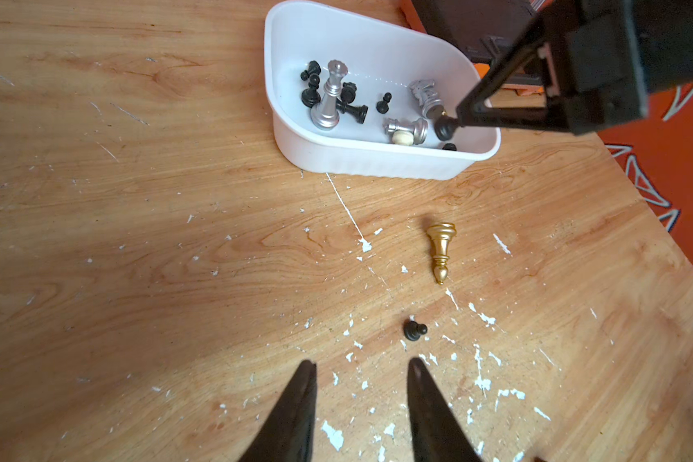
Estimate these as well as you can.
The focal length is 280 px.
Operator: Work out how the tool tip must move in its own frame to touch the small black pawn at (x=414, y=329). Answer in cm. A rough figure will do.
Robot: right by 5, then down by 10, then forward by 11
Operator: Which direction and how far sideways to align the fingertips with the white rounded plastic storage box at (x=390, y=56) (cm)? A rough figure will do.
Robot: right by 4
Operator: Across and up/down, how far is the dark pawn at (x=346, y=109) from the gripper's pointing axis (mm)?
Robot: left by 16, then up by 49
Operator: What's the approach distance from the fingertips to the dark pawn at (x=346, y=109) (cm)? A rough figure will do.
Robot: 27
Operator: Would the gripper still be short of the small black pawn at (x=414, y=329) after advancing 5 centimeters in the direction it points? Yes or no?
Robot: Yes.
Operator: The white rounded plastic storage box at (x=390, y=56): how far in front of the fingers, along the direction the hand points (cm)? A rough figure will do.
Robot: 32
